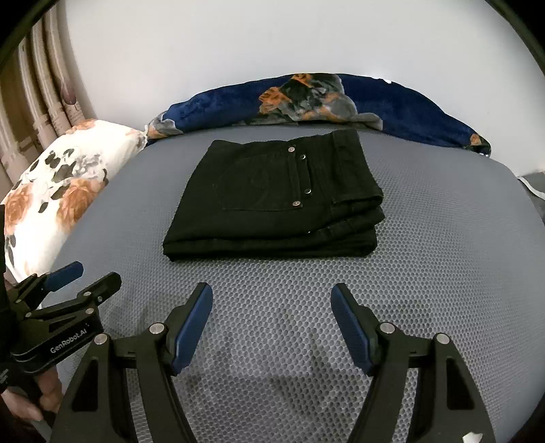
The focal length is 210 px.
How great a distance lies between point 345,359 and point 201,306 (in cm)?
14.3

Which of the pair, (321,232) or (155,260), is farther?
(155,260)

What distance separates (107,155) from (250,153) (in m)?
0.477

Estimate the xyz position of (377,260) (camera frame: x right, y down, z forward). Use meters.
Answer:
(0.120, 0.033, 0.214)

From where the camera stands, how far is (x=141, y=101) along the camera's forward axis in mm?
556

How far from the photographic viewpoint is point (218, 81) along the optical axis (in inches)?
18.95

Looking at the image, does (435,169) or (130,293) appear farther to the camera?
(435,169)

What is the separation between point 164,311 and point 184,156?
14.03 inches

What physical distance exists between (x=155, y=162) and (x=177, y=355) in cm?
51.8

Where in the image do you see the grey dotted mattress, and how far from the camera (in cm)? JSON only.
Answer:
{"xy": [443, 273], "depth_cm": 18.4}

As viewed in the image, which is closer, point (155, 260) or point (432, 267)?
point (432, 267)

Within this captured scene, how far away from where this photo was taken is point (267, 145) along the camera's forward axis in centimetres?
32.5

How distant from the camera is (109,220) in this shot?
340 millimetres

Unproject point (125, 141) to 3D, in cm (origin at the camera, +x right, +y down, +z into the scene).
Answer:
(-45.0, -27.6, 49.3)

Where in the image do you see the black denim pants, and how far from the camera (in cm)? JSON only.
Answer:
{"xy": [273, 201], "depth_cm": 25.5}

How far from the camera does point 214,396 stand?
0.148 metres

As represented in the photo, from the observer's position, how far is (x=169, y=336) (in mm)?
69

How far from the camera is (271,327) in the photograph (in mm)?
187

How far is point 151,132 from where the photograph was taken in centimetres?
53.0
